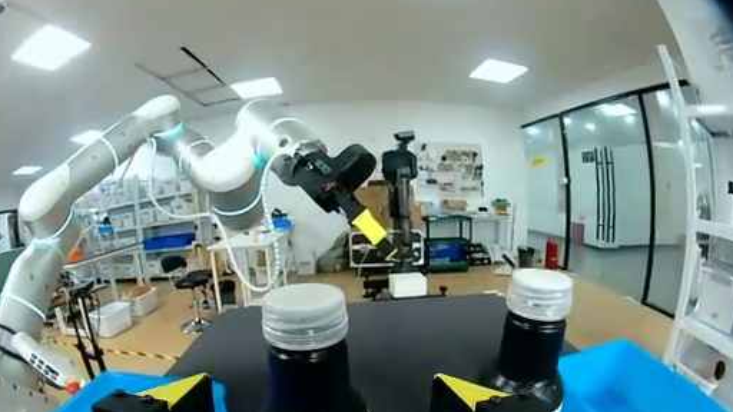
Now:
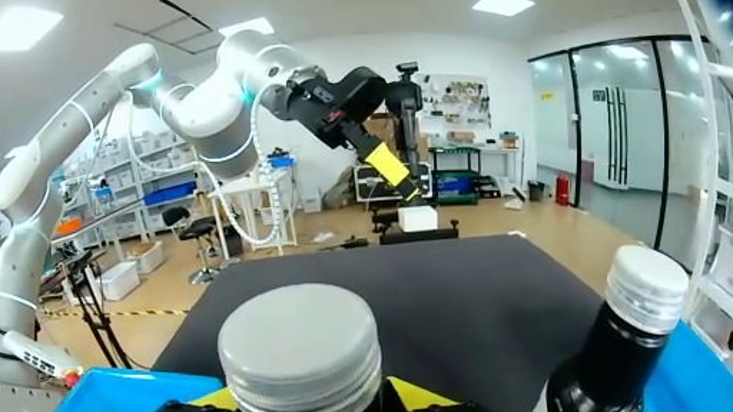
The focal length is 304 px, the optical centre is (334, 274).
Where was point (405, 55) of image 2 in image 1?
[403, 124]
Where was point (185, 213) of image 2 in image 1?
[182, 263]
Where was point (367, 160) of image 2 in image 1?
[354, 224]
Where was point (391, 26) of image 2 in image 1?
[392, 94]
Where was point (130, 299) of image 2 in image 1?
[121, 339]
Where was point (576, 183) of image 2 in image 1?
[565, 246]
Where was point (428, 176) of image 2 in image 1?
[420, 244]
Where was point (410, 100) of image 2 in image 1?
[405, 169]
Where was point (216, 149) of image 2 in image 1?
[229, 204]
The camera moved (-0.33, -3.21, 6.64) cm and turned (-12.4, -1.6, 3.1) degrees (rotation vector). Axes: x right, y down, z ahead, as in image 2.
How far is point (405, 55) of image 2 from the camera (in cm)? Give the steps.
Match in image 1: (403, 124)
Lens distortion: too large to triangulate
Depth ≈ 337.5 cm
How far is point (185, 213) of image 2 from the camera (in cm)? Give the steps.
Match in image 1: (182, 263)
Lens distortion: too large to triangulate
Depth ≈ 249.9 cm
